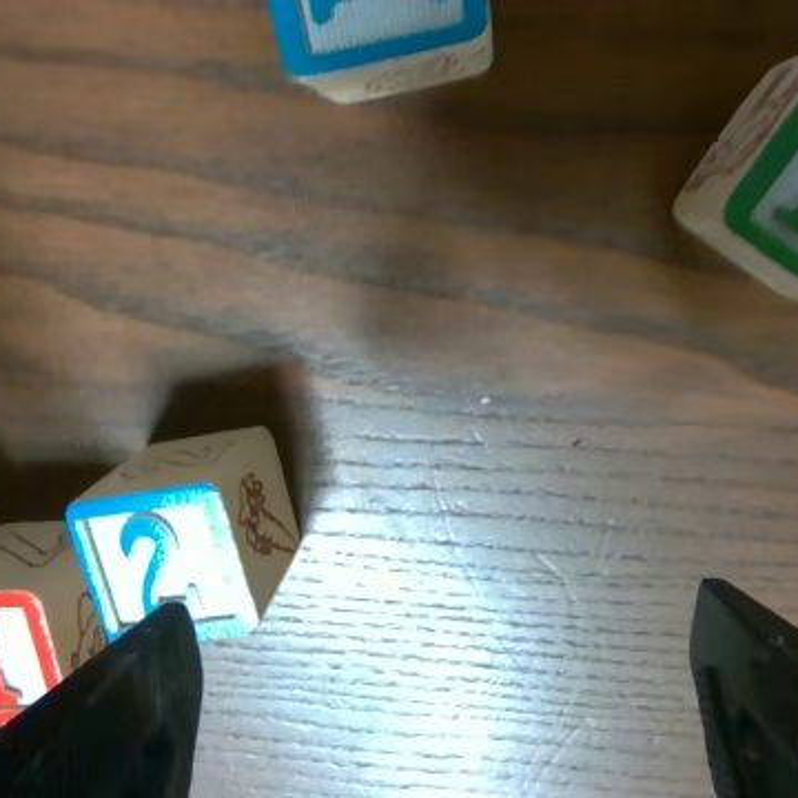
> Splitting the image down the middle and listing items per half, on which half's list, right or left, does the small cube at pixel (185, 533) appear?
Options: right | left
left
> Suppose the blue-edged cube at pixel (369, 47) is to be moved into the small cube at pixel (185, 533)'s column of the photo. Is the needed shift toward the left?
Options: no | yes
yes
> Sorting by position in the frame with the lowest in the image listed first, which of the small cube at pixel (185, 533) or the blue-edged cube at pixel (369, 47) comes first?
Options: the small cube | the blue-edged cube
the small cube
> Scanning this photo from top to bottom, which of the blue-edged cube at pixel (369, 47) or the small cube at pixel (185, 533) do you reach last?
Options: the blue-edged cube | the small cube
the small cube
